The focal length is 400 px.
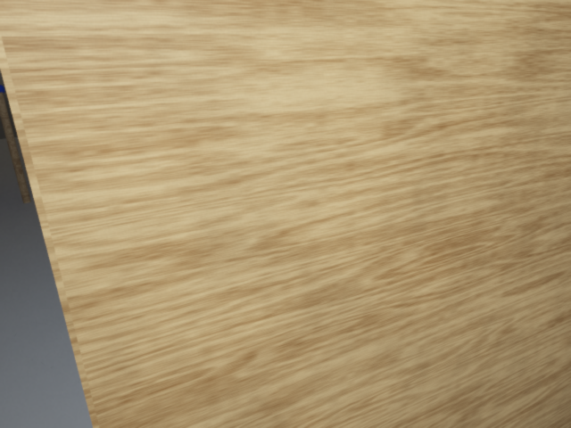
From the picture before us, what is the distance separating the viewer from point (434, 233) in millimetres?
299

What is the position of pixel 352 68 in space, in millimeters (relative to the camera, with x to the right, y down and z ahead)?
(39, -84, 233)

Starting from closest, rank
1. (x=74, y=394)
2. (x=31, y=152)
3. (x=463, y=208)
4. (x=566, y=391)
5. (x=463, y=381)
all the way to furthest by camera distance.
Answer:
(x=31, y=152) < (x=463, y=208) < (x=463, y=381) < (x=566, y=391) < (x=74, y=394)

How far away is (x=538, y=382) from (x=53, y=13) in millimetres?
518

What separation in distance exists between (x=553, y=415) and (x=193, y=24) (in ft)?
1.807

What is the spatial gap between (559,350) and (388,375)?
0.239 m

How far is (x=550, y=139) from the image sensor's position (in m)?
0.329

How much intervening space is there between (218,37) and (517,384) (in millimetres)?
431

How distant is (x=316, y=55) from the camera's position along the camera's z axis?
22.1cm

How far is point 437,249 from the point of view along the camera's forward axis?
0.305 m

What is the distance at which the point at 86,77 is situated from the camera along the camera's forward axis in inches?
6.97

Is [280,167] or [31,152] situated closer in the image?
[31,152]

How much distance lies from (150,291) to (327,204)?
114 millimetres

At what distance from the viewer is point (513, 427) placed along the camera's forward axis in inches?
16.96

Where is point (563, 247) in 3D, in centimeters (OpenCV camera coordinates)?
(26.1, 3.1, 38.0)

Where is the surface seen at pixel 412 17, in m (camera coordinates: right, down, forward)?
(0.076, -0.117, 0.241)

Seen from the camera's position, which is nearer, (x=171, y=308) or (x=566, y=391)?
(x=171, y=308)

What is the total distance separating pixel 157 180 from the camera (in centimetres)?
20.2

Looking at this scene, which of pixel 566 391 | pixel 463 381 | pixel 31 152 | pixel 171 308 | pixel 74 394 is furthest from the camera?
pixel 74 394

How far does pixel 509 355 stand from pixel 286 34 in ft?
1.188

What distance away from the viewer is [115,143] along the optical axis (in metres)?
0.189

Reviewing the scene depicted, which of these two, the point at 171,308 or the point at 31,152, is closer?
the point at 31,152

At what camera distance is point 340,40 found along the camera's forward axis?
225 millimetres
